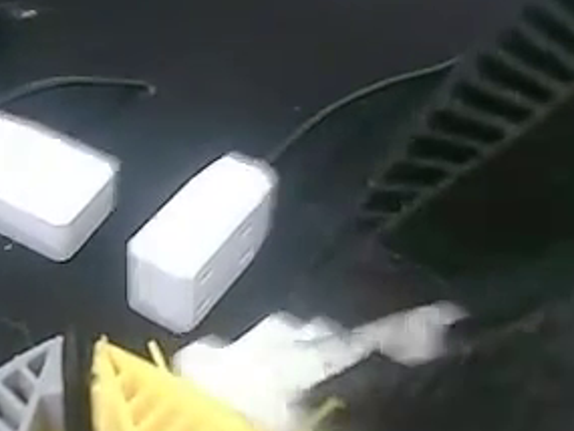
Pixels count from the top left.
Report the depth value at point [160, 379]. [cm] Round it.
11cm or so.

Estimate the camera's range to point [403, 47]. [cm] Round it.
Roughly 37cm from the viewpoint.

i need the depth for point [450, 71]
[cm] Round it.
Roughly 36cm from the viewpoint.

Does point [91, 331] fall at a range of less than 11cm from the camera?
no

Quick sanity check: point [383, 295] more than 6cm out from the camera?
yes

